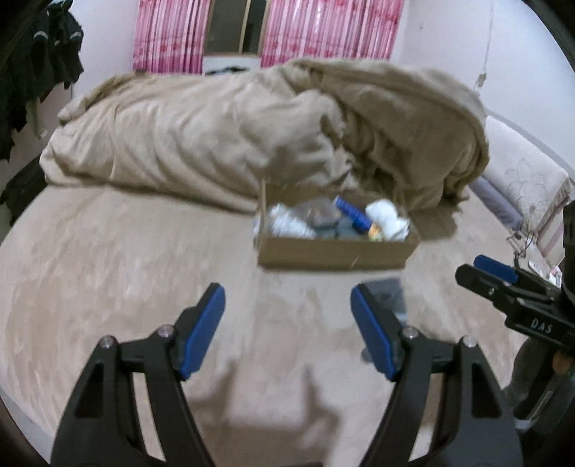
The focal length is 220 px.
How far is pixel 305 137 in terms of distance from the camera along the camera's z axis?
1.078 ft

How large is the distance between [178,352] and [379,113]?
1.322 ft

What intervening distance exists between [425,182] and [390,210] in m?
0.13

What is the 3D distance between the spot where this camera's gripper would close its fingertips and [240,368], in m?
0.13

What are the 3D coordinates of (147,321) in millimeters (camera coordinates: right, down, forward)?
(-163, 105, 209)

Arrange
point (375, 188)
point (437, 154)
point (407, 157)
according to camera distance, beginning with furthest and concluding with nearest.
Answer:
1. point (375, 188)
2. point (407, 157)
3. point (437, 154)

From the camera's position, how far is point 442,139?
0.922ft

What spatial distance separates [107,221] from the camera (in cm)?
30.5

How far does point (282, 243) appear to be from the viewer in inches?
10.68

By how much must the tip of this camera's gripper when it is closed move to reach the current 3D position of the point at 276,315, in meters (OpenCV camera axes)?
(-0.011, 0.065, 0.124)

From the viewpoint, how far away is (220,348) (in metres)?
0.21

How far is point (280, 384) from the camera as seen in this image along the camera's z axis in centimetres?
19.2

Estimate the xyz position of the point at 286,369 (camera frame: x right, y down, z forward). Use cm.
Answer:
(0.0, 14.7, 20.5)

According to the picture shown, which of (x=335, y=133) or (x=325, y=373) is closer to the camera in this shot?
(x=325, y=373)

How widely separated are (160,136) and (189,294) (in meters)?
0.29

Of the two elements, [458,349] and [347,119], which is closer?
[458,349]

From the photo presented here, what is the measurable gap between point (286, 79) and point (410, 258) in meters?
0.50

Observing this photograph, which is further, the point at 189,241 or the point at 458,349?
the point at 189,241

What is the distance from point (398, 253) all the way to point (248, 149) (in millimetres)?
296

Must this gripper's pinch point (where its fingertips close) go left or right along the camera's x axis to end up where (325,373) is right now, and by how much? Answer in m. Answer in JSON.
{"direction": "right", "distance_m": 0.044}

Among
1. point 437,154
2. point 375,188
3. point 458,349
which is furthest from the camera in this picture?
point 375,188

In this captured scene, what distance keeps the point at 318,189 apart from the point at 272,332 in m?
0.24

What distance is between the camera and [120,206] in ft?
1.11

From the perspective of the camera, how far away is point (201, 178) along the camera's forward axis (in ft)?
1.19

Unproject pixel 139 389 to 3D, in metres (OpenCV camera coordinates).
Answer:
(-0.152, 0.163, 0.147)

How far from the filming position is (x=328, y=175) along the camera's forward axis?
0.37 metres

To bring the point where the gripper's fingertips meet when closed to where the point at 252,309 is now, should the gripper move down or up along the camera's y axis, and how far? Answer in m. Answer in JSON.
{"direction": "down", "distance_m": 0.058}
